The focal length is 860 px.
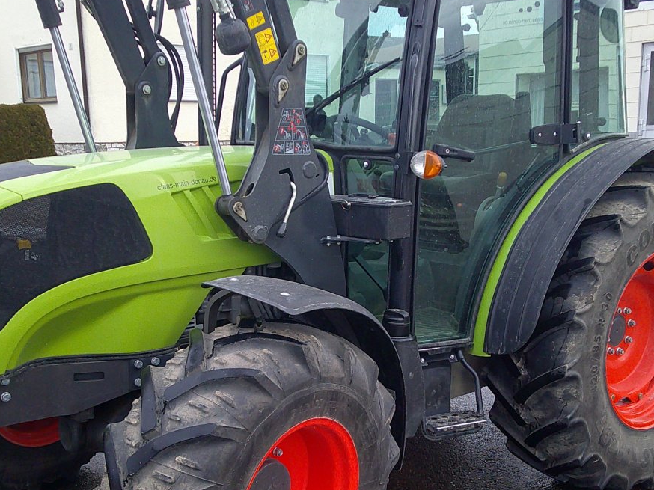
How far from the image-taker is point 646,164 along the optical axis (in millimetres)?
4022

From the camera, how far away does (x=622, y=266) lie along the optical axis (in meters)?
3.39

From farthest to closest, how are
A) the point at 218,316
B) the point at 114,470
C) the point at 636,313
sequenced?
the point at 636,313
the point at 218,316
the point at 114,470

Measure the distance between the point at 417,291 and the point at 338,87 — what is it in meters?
0.84

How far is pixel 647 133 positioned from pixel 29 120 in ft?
39.5

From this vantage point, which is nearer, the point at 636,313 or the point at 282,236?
the point at 282,236

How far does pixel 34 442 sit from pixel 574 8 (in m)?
2.85

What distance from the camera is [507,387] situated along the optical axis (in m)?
3.46

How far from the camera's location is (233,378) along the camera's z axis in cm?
234

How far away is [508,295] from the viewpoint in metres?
3.28

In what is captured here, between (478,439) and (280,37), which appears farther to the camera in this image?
(478,439)

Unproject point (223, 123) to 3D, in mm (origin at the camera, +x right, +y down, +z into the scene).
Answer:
(-470, -546, 3960)

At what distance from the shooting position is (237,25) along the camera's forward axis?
269 centimetres

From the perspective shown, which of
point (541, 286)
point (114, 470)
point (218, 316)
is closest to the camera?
point (114, 470)

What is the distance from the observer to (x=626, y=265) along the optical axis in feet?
11.2

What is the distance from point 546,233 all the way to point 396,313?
69 centimetres

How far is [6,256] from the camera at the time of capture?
2.58 metres

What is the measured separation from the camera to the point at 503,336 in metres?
3.26

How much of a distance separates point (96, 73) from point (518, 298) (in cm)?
1602

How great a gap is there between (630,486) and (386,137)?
5.82ft

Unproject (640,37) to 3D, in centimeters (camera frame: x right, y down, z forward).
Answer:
(525, -345, 1470)

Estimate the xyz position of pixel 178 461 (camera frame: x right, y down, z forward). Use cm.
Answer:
(-39, 57, 222)

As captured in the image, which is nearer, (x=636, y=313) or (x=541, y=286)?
(x=541, y=286)
